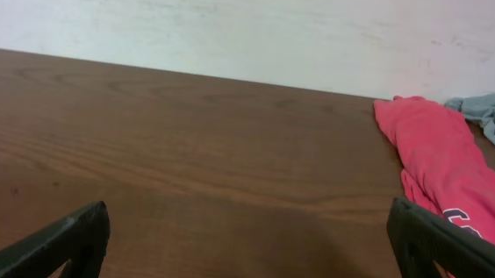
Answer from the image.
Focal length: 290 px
L/R offset to the red garment at (452,184) from the tips? No need to be exact. -> Right by 239 millimeters
